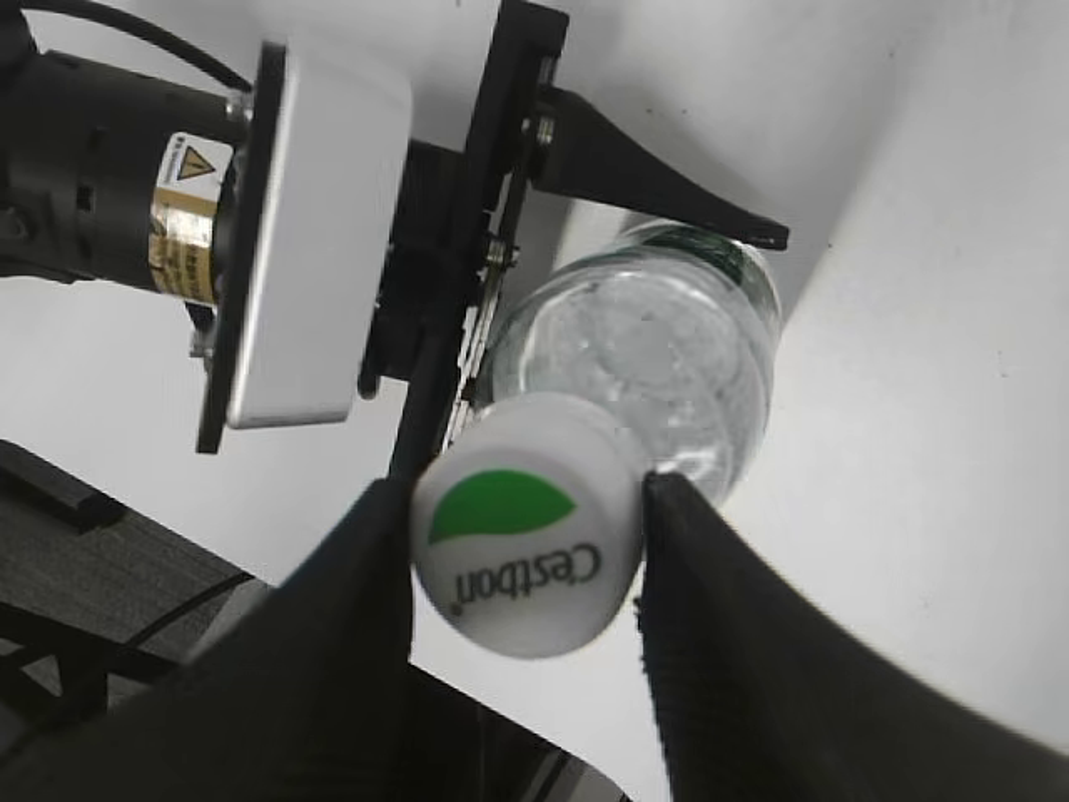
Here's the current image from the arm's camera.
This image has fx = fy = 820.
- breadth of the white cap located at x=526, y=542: 1.2 inches
